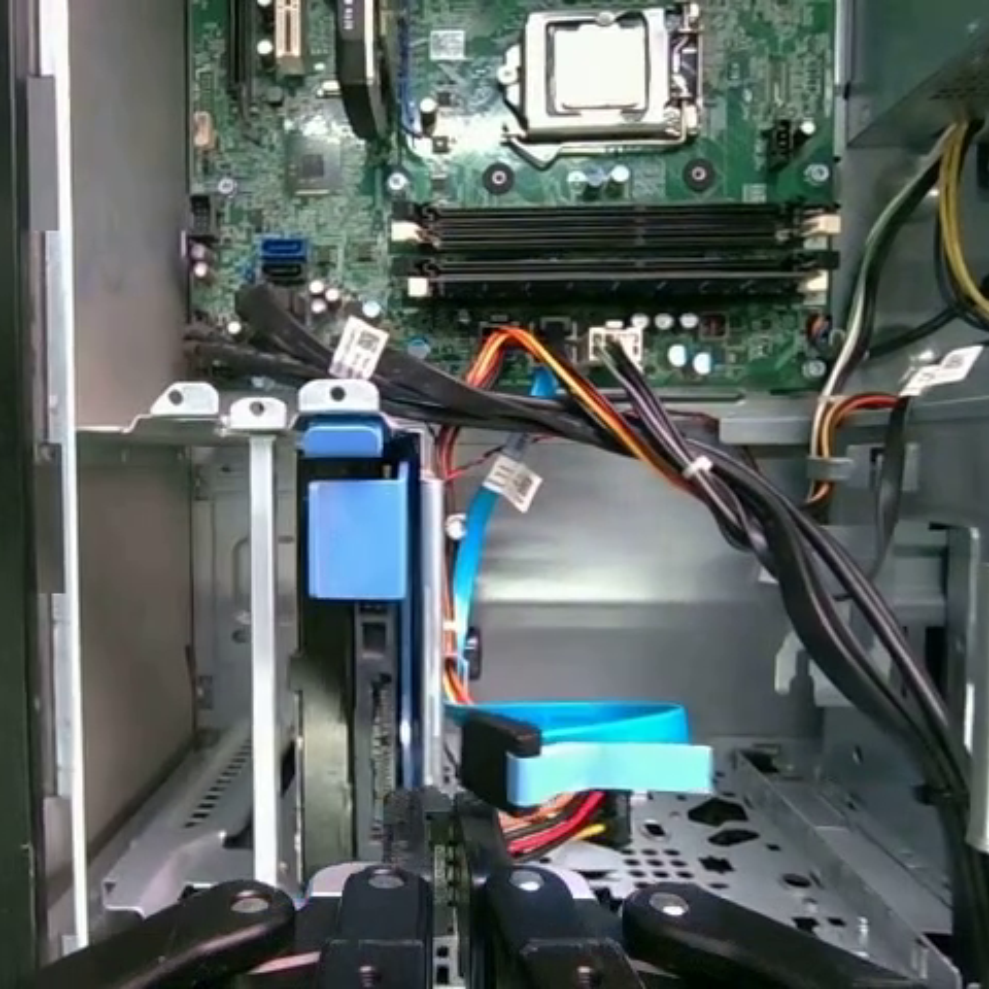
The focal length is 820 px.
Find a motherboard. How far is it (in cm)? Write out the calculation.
Pixel: (586, 174)
Opposite edges: (192, 196), (833, 196)
Size in pixels = 833 - 192 = 641 px
Real size ≈ 24.1 cm
Depth = focal length × real size / size in pixels = 820 × 24.1 / 641 = 30.8 cm
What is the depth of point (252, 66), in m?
0.313
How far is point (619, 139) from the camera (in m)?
0.305
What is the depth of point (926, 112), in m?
0.280
